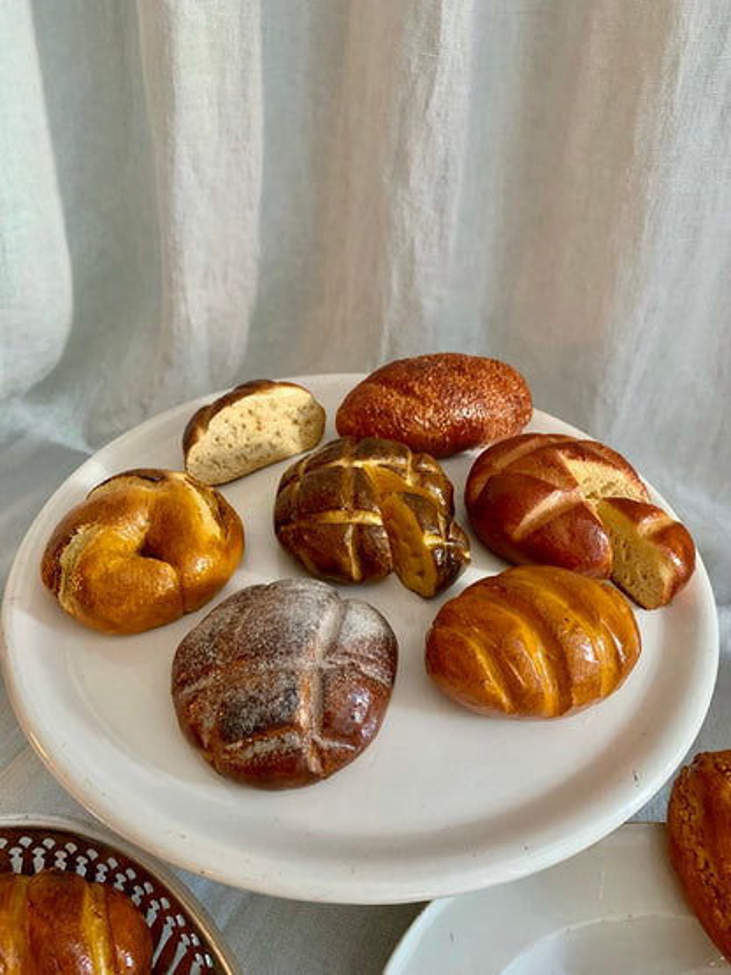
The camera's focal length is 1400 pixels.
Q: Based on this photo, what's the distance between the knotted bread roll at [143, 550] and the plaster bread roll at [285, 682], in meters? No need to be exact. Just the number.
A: 0.11
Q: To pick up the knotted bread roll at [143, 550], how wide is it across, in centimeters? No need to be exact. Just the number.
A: 9
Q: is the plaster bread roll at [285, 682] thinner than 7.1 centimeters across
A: no
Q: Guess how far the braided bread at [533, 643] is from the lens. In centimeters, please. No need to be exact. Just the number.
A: 58
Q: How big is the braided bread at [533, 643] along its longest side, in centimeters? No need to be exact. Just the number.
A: 9
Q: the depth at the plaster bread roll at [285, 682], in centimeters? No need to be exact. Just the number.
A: 56
